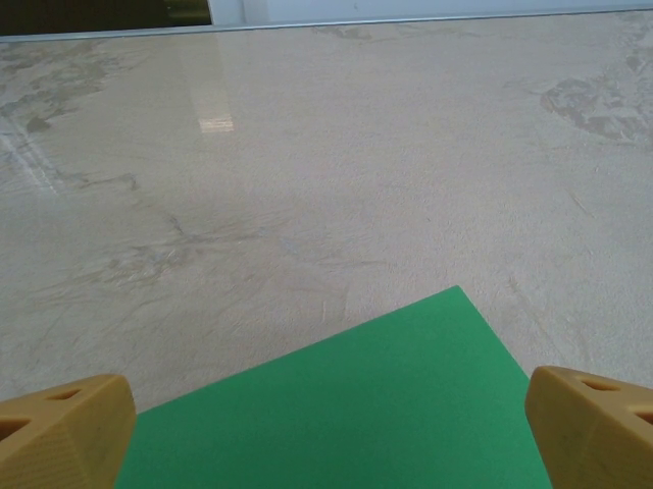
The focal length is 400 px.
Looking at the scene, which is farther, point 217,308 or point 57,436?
point 217,308

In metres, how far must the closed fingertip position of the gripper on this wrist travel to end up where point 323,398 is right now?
0.070

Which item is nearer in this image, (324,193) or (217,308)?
(217,308)

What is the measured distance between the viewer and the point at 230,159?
0.823 ft

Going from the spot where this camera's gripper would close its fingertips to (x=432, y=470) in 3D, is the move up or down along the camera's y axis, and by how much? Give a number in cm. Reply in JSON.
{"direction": "down", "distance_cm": 4.8}

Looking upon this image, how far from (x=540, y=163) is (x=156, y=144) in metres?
0.246

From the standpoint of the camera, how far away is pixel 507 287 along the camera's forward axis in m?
0.190

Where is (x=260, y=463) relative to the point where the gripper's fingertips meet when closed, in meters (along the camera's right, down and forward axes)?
(-0.023, 0.046, 0.050)

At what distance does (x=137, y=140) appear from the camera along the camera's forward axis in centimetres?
26.5

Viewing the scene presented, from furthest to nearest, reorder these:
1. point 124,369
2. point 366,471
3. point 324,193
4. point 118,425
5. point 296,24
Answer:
point 296,24 → point 324,193 → point 124,369 → point 366,471 → point 118,425

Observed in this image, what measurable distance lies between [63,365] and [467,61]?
1.128 ft

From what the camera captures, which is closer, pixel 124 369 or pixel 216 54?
pixel 124 369

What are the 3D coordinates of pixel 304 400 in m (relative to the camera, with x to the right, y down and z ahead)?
(-0.007, 0.063, 0.158)

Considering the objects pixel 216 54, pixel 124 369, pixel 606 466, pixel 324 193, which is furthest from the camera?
pixel 216 54

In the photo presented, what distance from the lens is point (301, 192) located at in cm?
23.2

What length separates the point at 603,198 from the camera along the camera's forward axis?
0.227 meters

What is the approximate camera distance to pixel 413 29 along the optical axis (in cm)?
36.4

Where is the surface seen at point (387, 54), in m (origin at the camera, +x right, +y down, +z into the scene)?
(0.055, -0.159, 0.334)

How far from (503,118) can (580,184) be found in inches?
2.83

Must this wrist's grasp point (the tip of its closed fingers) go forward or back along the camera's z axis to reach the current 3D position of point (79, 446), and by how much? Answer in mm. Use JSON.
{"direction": "back", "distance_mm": 18}

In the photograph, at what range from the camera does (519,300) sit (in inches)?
7.32

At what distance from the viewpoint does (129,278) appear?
19.5cm

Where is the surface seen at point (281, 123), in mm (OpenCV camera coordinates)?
(-28, -82, 274)

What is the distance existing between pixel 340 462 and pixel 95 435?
0.092 m

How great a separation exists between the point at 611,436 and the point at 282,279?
14.5 centimetres

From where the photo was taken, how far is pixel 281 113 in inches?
11.06

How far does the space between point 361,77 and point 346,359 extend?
0.752ft
